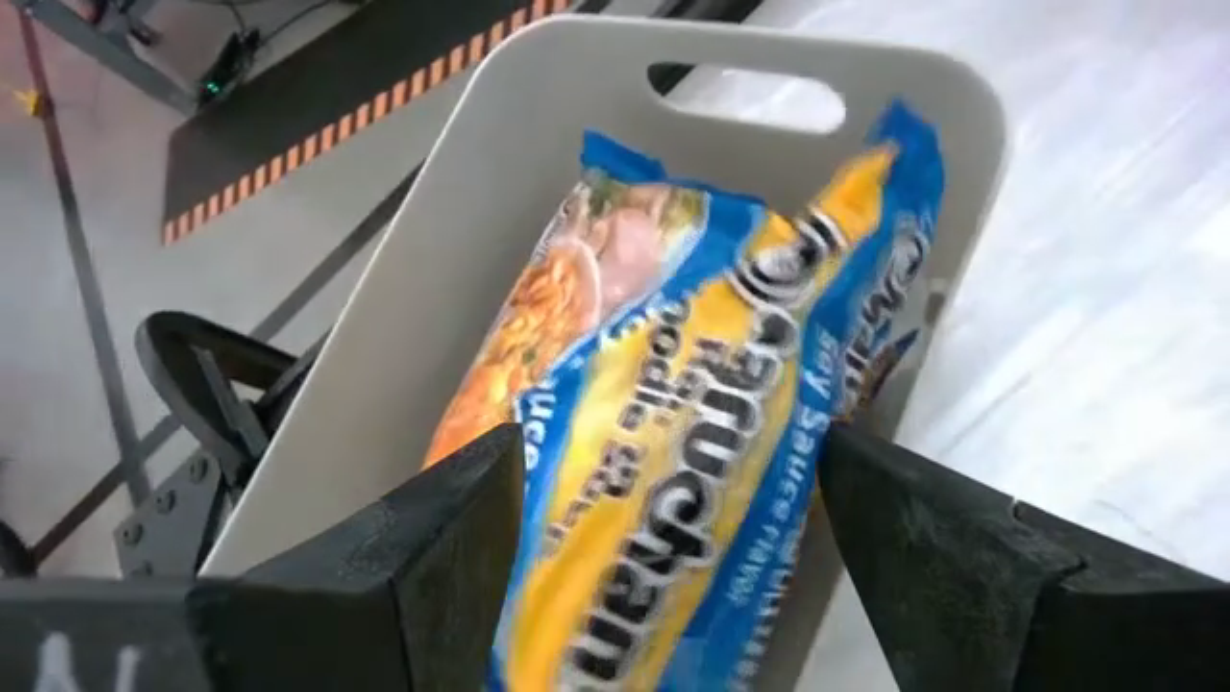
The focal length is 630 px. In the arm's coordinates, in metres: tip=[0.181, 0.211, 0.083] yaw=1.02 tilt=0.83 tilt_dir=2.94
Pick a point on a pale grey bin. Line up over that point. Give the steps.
Pale grey bin: pixel (750, 158)
Spot straight below the gripper: (699, 477)
Offset right in the image ≈ 0.014 m
Offset up in the image ≈ 0.094 m
Image right, in the arm's axes = (cos(yaw), sin(yaw)) = (cos(1.02), sin(1.02)) = (0.523, 0.852)
Image up, in the arm's axes = (-sin(yaw), cos(yaw)) = (-0.852, 0.523)
Move = offset right · image right + offset up · image up = 0.014 · (0.523, 0.852) + 0.094 · (-0.852, 0.523) = (-0.073, 0.061) m
Target = tip + move = (0.181, 0.211) + (-0.073, 0.061) = (0.108, 0.272) m
Length of the move = √((-0.073)² + 0.061²) = 0.095 m
Already lined up (within 0.02 m)? 0.095 ≥ 0.02, so no
